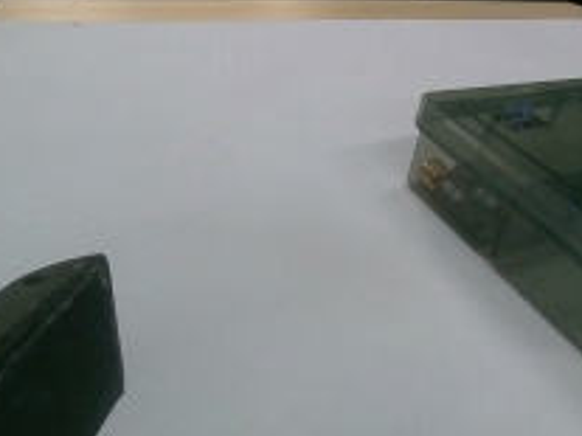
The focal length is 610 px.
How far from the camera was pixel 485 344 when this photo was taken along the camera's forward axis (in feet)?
0.710

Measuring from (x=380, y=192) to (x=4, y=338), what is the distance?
0.230 metres

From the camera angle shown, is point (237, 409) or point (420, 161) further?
point (420, 161)

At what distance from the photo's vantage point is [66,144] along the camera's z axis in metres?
0.278

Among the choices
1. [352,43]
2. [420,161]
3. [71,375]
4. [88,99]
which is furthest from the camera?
[352,43]

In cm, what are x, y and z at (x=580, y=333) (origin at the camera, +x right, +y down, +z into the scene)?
(10.8, 4.3, 21.6)

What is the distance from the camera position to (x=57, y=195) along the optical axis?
250 millimetres

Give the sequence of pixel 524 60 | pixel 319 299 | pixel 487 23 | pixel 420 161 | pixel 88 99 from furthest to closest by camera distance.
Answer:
pixel 487 23 → pixel 524 60 → pixel 88 99 → pixel 420 161 → pixel 319 299

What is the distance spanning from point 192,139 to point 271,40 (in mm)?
138

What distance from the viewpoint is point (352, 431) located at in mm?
181

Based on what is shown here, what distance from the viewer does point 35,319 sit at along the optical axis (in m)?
0.075

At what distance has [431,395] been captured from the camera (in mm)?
195

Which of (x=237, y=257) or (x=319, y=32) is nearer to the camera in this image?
(x=237, y=257)

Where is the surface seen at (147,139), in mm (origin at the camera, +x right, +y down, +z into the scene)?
(-65, -36, 292)

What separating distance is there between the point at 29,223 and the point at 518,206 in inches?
7.20

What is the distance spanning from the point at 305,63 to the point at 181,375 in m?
0.249

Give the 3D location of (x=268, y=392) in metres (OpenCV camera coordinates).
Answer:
(-0.007, 0.054, 0.189)

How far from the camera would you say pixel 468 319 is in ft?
0.741

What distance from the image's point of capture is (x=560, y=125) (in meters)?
0.287

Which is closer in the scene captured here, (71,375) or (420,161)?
(71,375)

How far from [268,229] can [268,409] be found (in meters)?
0.087

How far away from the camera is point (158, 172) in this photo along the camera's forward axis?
0.273 m
